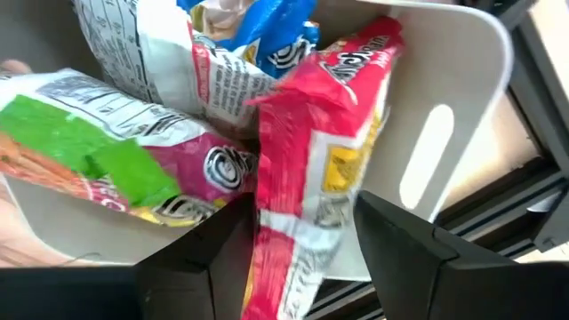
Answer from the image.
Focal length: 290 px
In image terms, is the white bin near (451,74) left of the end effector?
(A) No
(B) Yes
(A) No
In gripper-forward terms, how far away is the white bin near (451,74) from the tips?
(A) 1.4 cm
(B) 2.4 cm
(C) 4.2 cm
(B) 2.4 cm
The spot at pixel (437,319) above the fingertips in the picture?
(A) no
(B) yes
(A) no
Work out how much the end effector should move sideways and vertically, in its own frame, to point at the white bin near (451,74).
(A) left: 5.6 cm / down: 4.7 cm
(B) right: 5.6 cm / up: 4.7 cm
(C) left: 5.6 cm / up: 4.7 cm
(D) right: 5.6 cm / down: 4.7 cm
(B) right: 5.6 cm / up: 4.7 cm
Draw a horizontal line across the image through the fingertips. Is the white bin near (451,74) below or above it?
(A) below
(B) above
(B) above
